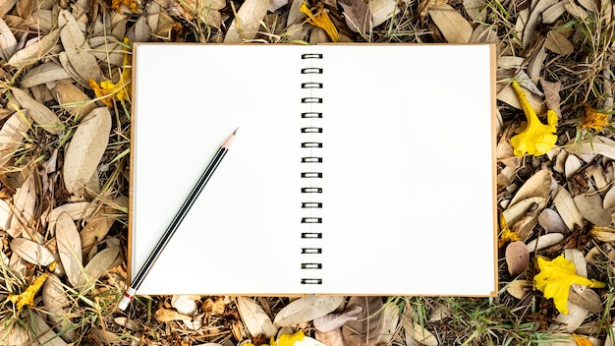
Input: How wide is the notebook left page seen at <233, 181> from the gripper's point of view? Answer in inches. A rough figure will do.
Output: Around 5 in
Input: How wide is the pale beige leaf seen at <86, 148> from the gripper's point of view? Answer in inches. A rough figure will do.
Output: Around 1 in
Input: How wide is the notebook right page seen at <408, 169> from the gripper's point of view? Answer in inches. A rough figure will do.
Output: Around 6 in
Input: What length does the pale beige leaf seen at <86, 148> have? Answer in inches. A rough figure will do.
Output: Around 3 in
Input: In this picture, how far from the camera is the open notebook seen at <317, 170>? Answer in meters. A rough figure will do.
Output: Around 0.75 m
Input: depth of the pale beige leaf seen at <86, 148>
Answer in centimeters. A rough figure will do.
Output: Around 76 cm
